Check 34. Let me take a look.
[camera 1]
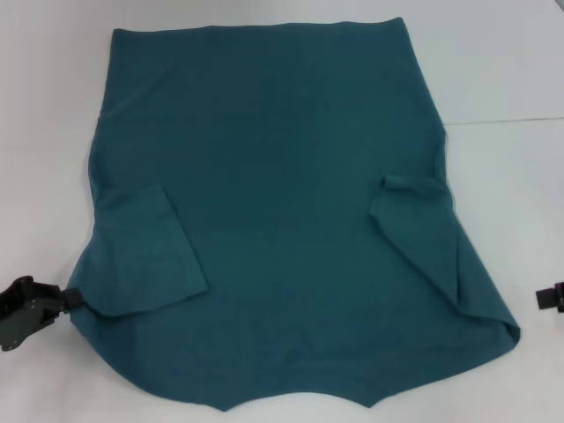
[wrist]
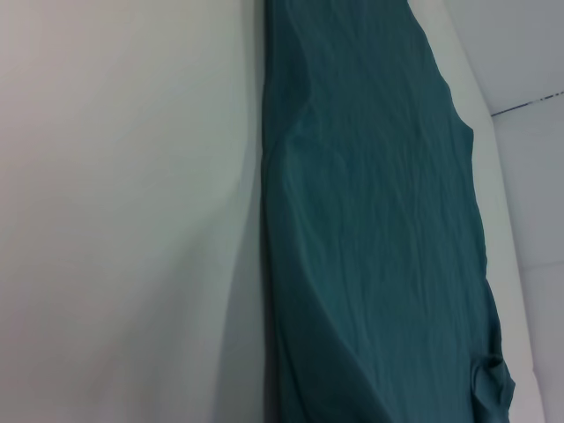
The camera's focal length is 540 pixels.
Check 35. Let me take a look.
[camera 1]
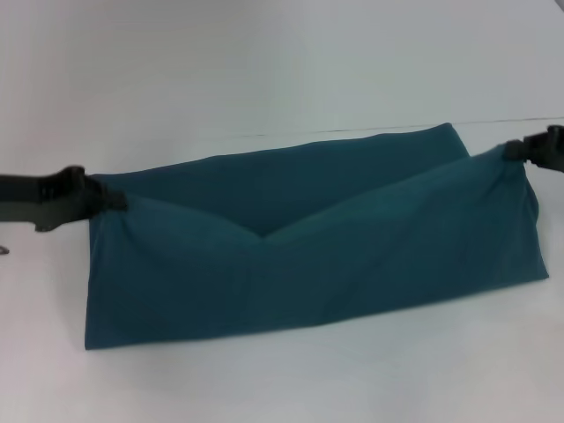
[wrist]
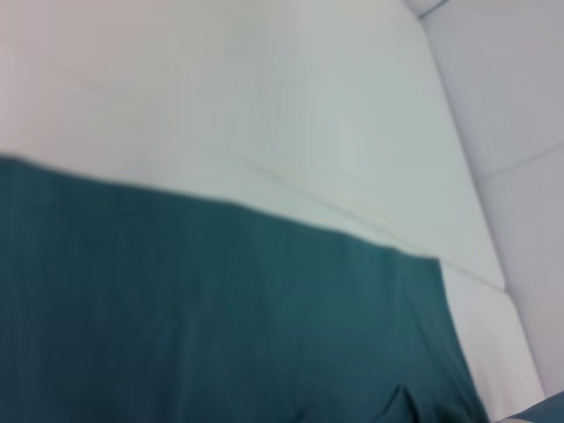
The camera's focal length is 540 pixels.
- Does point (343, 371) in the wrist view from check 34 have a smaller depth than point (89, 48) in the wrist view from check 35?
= yes
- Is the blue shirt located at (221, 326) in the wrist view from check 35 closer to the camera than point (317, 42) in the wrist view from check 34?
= yes
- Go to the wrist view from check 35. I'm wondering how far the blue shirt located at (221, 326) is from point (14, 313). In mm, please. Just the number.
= 126
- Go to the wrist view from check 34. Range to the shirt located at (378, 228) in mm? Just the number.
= 400
